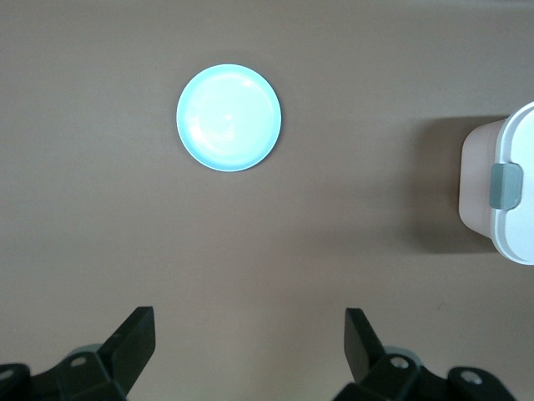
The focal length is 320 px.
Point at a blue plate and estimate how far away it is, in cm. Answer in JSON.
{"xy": [229, 114], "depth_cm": 57.9}
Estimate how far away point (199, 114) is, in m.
0.58
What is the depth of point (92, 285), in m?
0.64
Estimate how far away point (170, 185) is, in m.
0.61
